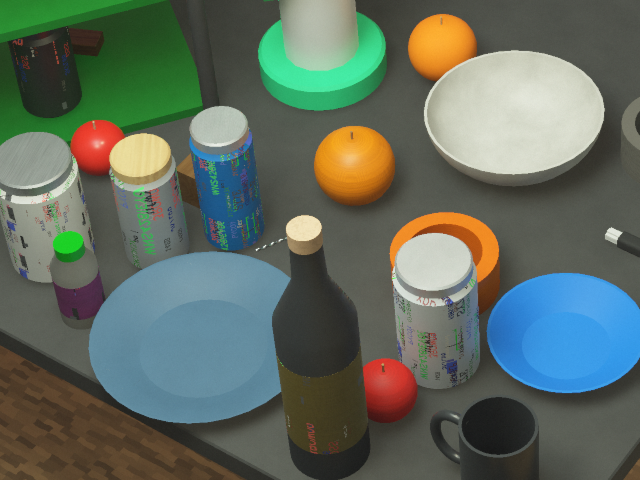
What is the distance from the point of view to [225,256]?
2.218 m

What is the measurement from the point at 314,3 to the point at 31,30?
0.979ft

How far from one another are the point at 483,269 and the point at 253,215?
247mm

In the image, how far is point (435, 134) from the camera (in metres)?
2.303

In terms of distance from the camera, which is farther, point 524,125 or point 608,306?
point 524,125

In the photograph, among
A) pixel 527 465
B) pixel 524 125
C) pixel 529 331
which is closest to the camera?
pixel 527 465

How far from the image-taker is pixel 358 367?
6.432 ft

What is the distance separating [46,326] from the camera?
2203 mm

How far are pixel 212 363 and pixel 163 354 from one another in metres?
0.051

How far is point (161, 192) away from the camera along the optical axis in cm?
216.3

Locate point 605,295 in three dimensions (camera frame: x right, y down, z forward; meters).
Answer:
(0.280, 0.054, 2.149)

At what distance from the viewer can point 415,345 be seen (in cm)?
206.4

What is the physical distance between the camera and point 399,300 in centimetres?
203.7

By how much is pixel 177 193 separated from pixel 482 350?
341 mm

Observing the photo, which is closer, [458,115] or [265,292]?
[265,292]

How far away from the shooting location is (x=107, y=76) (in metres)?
2.438

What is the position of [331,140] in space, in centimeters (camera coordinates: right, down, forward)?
(1.2, -10.2, 225.0)
